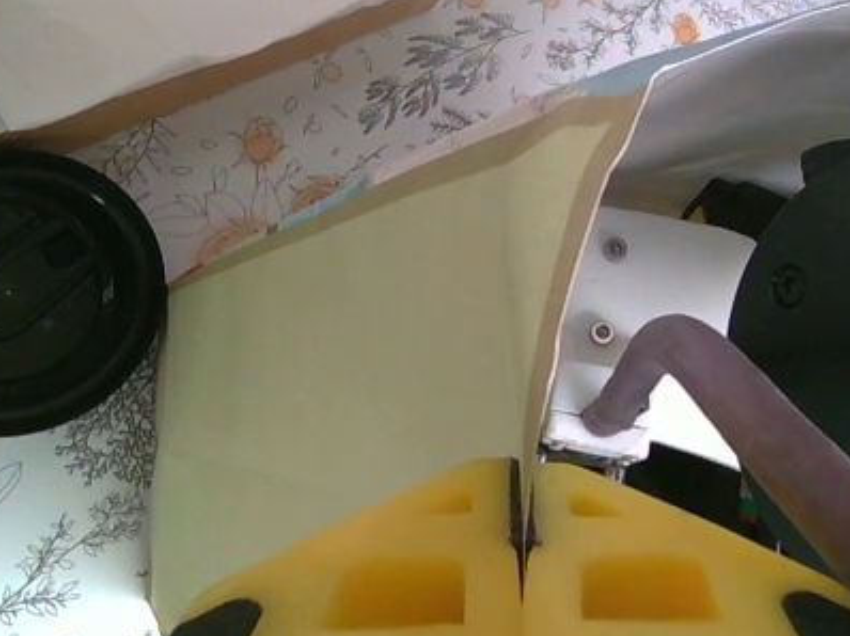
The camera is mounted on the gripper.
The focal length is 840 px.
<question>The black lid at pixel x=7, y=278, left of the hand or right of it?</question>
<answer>Left</answer>
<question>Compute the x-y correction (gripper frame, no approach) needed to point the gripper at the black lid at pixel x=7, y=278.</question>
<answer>Left 6.6 inches and down 2.8 inches</answer>
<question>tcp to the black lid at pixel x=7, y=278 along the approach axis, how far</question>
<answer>~6.5 inches</answer>
